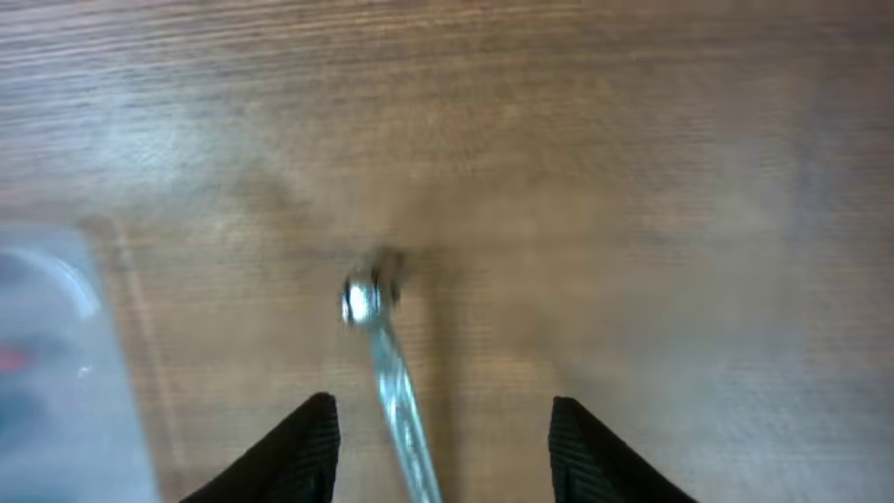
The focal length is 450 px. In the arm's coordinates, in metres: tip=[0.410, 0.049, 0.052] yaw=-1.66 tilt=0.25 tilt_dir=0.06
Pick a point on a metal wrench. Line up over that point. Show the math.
Metal wrench: at (370, 294)
Where the gripper would land: (450, 318)
Gap right in the picture ≈ -0.022 m
Gap up in the picture ≈ 0.017 m
Picture right, in the arm's axes = (cos(yaw), sin(yaw)) = (cos(-1.66), sin(-1.66)) = (-0.089, -0.996)
Picture up, in the arm's axes = (-sin(yaw), cos(yaw)) = (0.996, -0.089)
Move = gap right * picture right + gap up * picture up = -0.022 * (-0.089, -0.996) + 0.017 * (0.996, -0.089) = (0.019, 0.020) m
Target = tip + move = (0.410, 0.049) + (0.019, 0.020) = (0.429, 0.069) m
Distance to move = sqrt(0.019^2 + 0.020^2) = 0.028 m
Lined up before the move (within 0.02 m)? 0.028 >= 0.02, so no
